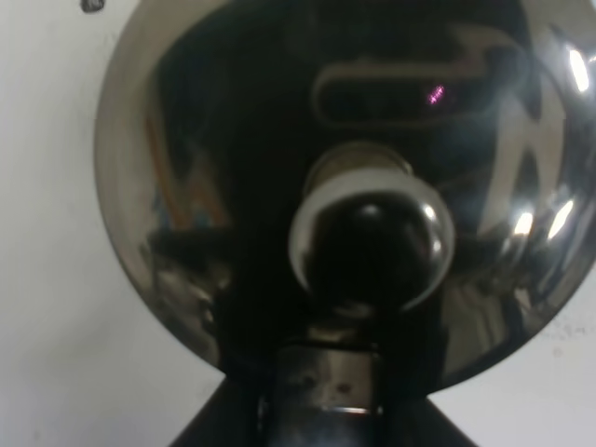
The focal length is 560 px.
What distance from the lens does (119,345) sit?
211 millimetres

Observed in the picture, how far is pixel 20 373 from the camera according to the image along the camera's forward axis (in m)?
0.213

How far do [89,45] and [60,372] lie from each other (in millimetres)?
120

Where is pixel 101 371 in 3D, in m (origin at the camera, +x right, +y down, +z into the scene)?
(-0.072, 0.056, 0.212)

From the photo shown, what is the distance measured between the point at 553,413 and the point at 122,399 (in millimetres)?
157

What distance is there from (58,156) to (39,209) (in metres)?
0.021

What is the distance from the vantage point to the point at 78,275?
211 mm

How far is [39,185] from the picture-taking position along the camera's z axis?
0.686 feet

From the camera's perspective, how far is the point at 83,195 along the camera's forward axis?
0.209 m

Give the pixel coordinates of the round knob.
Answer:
(372, 244)

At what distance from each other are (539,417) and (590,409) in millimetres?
18

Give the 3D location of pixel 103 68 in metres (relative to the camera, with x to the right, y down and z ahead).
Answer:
(-0.069, -0.054, 0.205)

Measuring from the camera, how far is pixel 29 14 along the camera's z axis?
8.06 inches

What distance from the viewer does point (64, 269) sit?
21.1 centimetres

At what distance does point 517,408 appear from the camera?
0.207m
